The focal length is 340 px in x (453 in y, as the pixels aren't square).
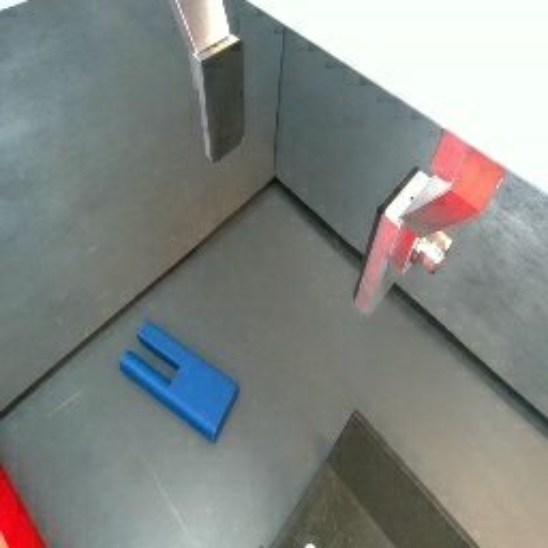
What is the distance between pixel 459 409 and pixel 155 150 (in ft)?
1.097

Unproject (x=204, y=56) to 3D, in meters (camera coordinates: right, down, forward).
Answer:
(-0.028, -0.073, 0.147)

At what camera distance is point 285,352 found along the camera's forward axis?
1.023ft

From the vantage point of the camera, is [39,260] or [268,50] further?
[268,50]

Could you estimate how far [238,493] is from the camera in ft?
0.842

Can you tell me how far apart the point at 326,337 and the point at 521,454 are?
0.562ft

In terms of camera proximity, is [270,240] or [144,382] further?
[270,240]

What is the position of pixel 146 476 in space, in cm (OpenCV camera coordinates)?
(-9.5, 11.8, 26.1)

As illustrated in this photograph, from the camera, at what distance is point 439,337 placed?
1.048 feet

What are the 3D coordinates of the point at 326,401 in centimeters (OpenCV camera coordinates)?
(5.1, 8.1, 29.0)

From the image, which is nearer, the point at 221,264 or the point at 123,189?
the point at 123,189

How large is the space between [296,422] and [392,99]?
25.7 cm

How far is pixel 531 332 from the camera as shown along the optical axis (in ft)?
0.920

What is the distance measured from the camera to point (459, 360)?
30.8cm

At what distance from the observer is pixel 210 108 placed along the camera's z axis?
158 millimetres

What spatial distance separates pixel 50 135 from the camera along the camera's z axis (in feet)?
0.944

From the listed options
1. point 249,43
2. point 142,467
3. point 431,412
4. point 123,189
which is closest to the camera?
point 142,467

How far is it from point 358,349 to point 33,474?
0.925 feet

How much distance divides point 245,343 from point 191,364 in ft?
0.173

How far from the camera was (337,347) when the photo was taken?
314mm

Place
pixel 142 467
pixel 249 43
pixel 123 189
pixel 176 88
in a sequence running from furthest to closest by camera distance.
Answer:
1. pixel 249 43
2. pixel 176 88
3. pixel 123 189
4. pixel 142 467

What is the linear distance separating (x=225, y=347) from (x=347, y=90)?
0.799ft

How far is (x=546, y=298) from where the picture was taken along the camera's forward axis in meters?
0.276
